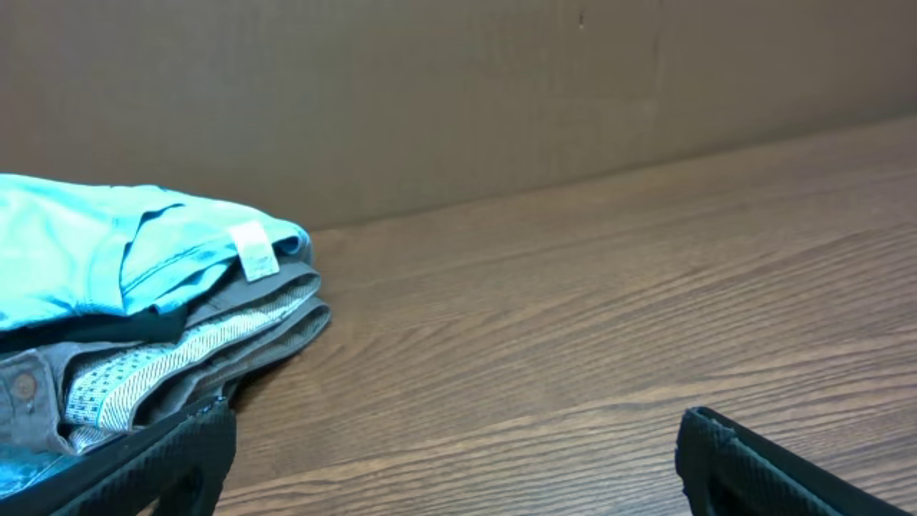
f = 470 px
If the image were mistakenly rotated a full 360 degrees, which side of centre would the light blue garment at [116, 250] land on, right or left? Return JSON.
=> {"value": "left"}
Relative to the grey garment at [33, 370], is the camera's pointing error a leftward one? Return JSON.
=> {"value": "no"}
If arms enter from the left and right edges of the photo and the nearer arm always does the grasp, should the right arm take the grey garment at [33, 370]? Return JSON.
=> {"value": "no"}
